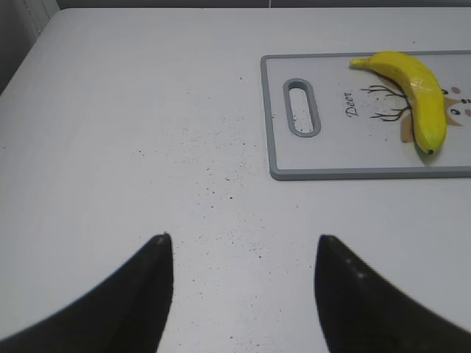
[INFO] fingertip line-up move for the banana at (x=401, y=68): 206 mm right; 26 mm up
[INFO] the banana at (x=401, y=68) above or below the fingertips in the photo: above
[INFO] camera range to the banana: 469 mm
